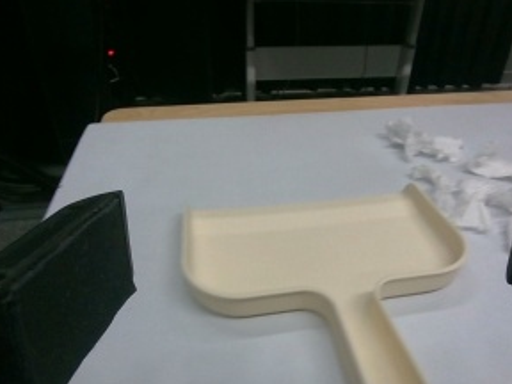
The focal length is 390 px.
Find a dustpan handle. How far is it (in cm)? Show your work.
Location: (386, 381)
Edge pixels: (344, 363), (403, 345)
Apparent size = √((403 − 344)² + (363 − 345)²) = 62 px
Real size ≈ 3.0 cm
Depth = focal length × real size / apparent size = 390 × 3.0 / 62 = 18.9 cm
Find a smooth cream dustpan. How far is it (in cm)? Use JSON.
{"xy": [320, 258], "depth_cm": 24.9}
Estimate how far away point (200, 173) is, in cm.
33.8
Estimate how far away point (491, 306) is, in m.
0.221
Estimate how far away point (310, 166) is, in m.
0.353
